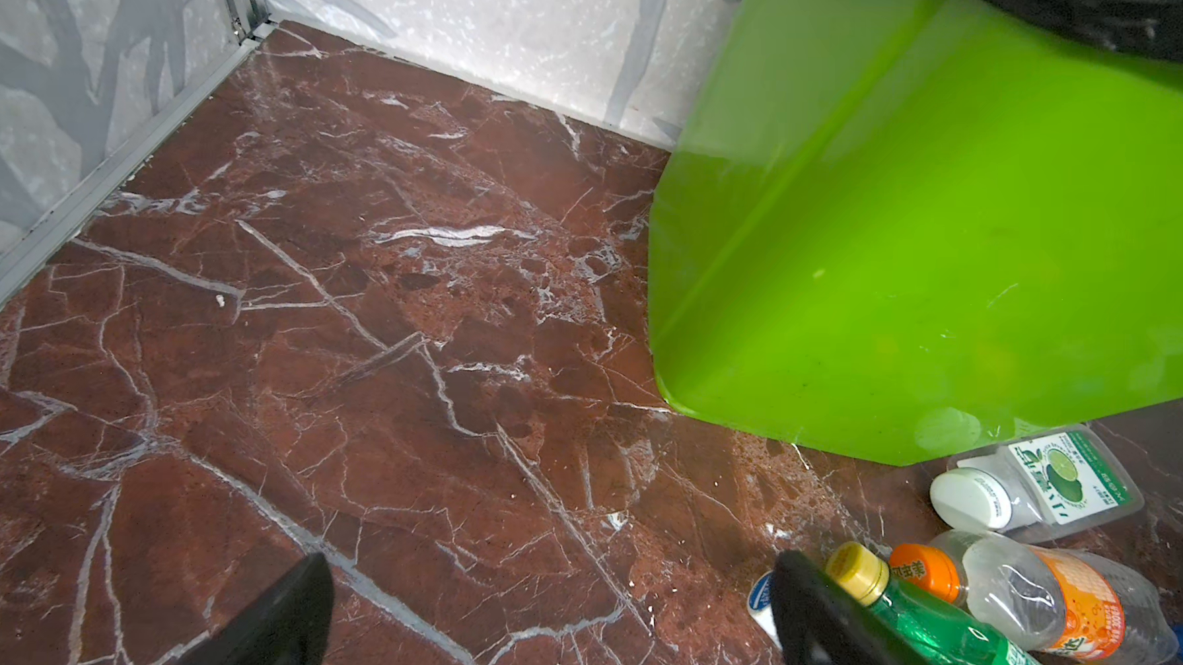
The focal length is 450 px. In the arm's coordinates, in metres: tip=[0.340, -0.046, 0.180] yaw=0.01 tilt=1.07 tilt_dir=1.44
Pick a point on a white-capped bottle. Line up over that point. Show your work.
White-capped bottle: at (1040, 487)
Spot straight below the gripper: (466, 621)
Gap right in the image: about 0.388 m
Gap up in the image: about 0.071 m
Image right, in the arm's axes = (cos(yaw), sin(yaw)) = (cos(0.01), sin(0.01)) = (1.000, 0.010)
Image up, in the arm's axes = (-sin(yaw), cos(yaw)) = (-0.010, 1.000)
Move = gap right * image right + gap up * image up = 0.388 * (1.000, 0.010) + 0.071 * (-0.010, 1.000) = (0.387, 0.075) m
Goal = tip + move = (0.340, -0.046) + (0.387, 0.075) = (0.727, 0.029) m
Length of the move = sqrt(0.387^2 + 0.075^2) = 0.394 m
Lined up before moving (within 0.02 m)? 0.394 >= 0.02, so no
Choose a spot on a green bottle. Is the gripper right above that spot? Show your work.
Green bottle: at (961, 644)
Spot straight below the gripper: (466, 621)
Gap right in the image: about 0.250 m
Gap up in the image: about -0.013 m
Image right, in the arm's axes = (cos(yaw), sin(yaw)) = (cos(0.01), sin(0.01)) = (1.000, 0.010)
Image up, in the arm's axes = (-sin(yaw), cos(yaw)) = (-0.010, 1.000)
Move = gap right * image right + gap up * image up = 0.250 * (1.000, 0.010) + (-0.013) * (-0.010, 1.000) = (0.250, -0.010) m
Goal = tip + move = (0.340, -0.046) + (0.250, -0.010) = (0.590, -0.056) m
Length of the move = sqrt(0.250^2 + (-0.010)^2) = 0.250 m
Lined up (within 0.02 m)? 0.250 >= 0.02, so no
